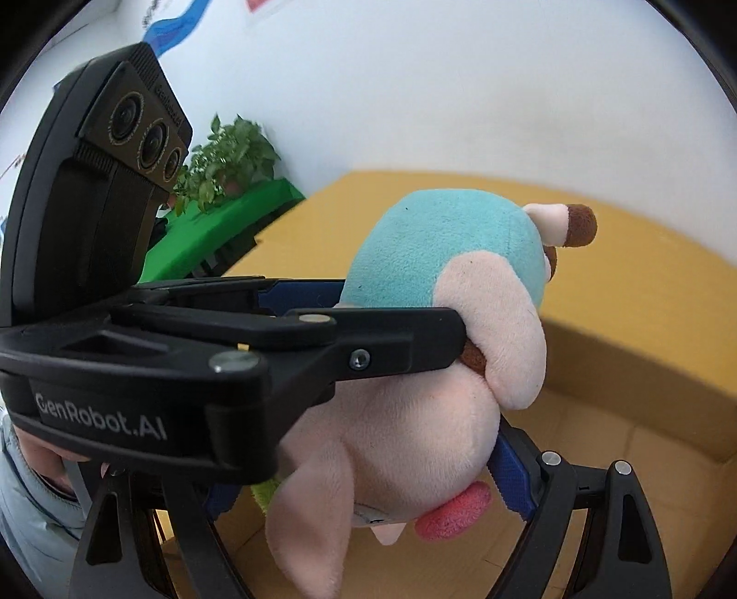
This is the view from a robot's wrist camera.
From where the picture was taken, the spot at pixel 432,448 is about 3.0in away.
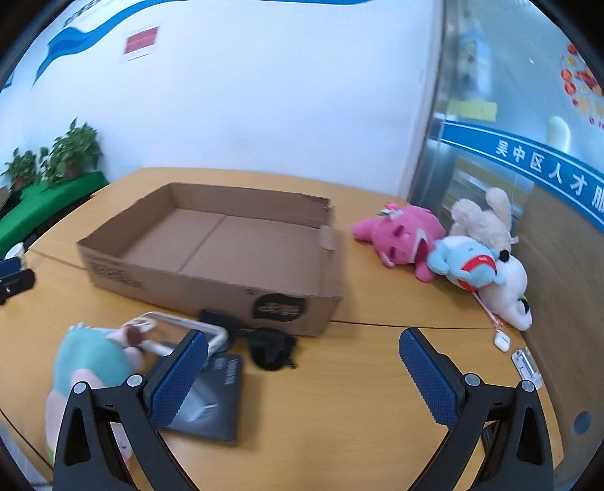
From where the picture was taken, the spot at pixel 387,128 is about 32.9in away.
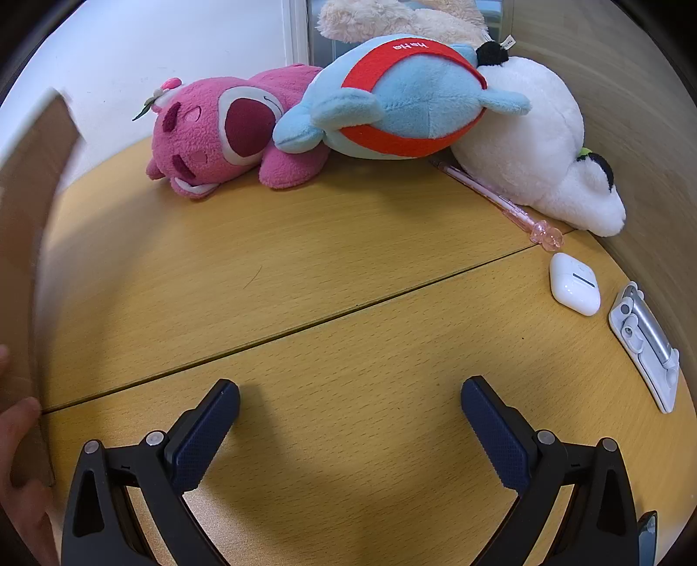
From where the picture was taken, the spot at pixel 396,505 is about 3.3in away.
